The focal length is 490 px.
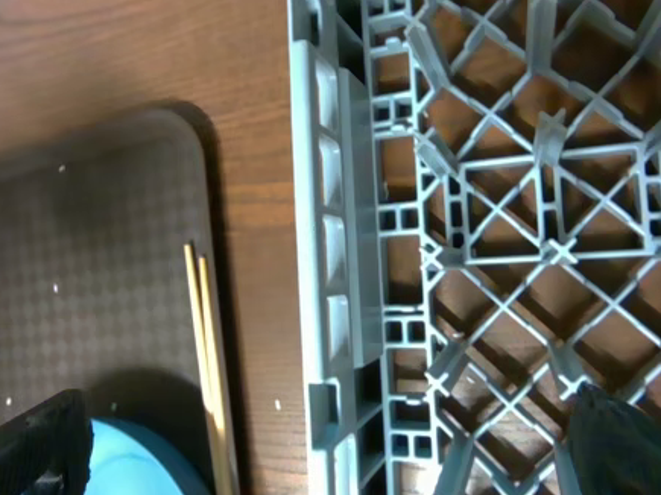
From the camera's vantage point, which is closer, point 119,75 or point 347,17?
point 347,17

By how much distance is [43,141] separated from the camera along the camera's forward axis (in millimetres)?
427

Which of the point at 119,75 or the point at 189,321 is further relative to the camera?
the point at 119,75

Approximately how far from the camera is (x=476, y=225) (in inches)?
11.23

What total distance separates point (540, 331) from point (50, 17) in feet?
1.521

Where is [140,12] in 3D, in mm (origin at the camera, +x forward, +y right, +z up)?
(393, -151, 187)

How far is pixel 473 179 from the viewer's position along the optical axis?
288mm

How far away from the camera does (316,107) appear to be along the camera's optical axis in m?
0.235

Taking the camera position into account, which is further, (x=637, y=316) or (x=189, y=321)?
(x=189, y=321)

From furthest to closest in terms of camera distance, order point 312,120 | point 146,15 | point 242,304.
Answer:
point 146,15
point 242,304
point 312,120

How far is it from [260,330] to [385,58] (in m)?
0.198

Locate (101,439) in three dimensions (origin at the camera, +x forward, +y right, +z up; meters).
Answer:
(0.367, -0.172, -0.144)

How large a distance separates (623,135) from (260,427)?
0.287m

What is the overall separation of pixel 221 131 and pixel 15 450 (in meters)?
0.315

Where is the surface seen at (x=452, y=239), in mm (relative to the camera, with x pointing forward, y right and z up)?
(284, 70, 5)

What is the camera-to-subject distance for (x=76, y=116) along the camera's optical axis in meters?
0.414

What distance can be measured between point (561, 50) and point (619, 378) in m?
0.183

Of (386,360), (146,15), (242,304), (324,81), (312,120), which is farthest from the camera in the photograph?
(146,15)

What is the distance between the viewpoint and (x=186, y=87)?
1.229 feet

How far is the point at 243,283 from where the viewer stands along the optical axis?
0.350 m

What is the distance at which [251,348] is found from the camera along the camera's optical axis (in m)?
0.346

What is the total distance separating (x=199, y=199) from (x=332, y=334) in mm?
177

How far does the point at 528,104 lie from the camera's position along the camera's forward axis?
281 mm
